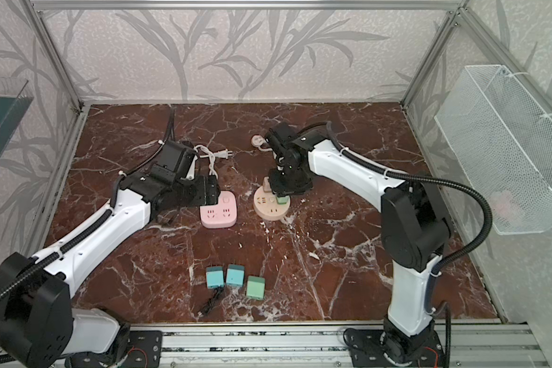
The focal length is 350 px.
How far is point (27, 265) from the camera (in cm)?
43.0
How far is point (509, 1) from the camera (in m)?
0.838
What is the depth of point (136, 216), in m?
0.553
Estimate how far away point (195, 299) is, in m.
0.823
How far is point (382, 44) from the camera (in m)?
1.111
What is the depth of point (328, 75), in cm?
121.3
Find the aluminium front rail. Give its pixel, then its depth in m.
(476, 348), 0.769 m
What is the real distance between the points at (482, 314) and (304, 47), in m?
0.840
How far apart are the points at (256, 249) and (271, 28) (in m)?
0.647
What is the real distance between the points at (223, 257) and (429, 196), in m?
0.530
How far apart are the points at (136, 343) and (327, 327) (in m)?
0.432
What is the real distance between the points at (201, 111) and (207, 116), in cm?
3.2
